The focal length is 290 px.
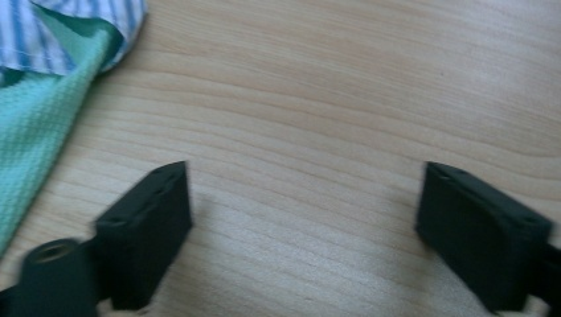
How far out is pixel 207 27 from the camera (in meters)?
0.150

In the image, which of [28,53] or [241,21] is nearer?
[28,53]

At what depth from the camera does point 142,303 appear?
62 millimetres

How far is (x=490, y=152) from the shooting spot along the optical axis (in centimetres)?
11.3

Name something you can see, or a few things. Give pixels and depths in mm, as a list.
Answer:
- vest [41,99]: 105 mm

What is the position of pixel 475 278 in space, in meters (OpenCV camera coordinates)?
(0.045, 0.027, 0.065)

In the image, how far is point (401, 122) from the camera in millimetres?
120

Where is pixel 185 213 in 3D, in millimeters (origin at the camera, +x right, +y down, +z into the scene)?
(-27, 16, 82)

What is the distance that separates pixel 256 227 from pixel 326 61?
8.6cm

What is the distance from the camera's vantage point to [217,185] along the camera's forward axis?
106 millimetres

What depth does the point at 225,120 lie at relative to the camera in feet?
0.396

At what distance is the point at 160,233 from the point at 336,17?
13.9cm

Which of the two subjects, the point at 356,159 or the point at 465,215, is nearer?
the point at 465,215

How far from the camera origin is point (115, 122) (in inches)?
4.73

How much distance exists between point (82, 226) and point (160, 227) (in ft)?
0.167

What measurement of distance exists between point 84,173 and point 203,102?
54 mm

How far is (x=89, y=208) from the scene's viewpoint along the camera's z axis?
0.334 ft

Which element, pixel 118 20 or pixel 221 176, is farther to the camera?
pixel 118 20
